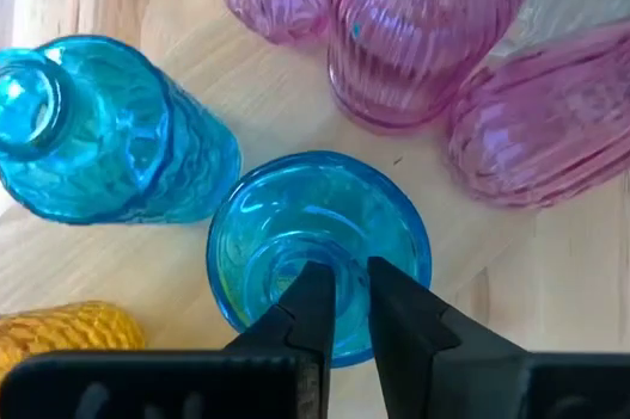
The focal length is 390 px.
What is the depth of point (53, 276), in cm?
20.6
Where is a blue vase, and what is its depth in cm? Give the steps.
Location: (110, 151)
Edges: (99, 36), (101, 222)
Size in pixels = sqrt((101 - 99)^2 + (222 - 36)^2) = 186 px
Real size: about 5.7 cm
Depth = focal length * real size / size in pixels = 390 * 5.7 / 186 = 12.0 cm
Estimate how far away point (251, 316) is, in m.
0.111
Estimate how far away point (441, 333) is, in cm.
6.4
